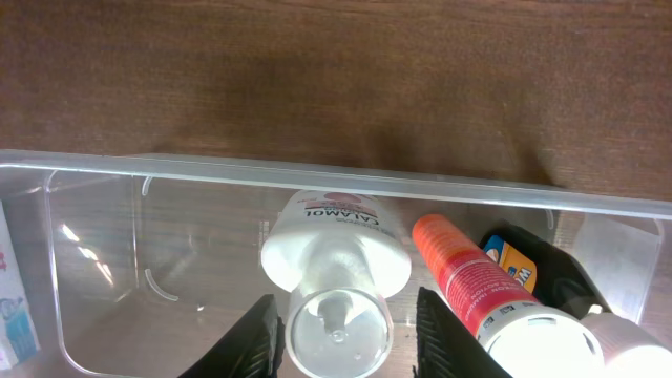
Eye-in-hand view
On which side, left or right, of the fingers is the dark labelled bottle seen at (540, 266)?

The lateral correction needed for the dark labelled bottle seen at (540, 266) is to the right.

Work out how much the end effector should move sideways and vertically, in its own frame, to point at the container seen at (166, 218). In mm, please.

Aligning the claw with the container seen at (166, 218) in gripper coordinates takes 118 mm to the left and 47 mm down.

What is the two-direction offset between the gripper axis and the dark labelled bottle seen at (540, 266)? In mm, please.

The alignment correction needed for the dark labelled bottle seen at (540, 266) in the gripper frame is 107 mm to the right and 39 mm down.

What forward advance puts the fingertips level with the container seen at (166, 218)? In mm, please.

The approach-axis offset between the TCP and the container seen at (166, 218) is 135 mm.

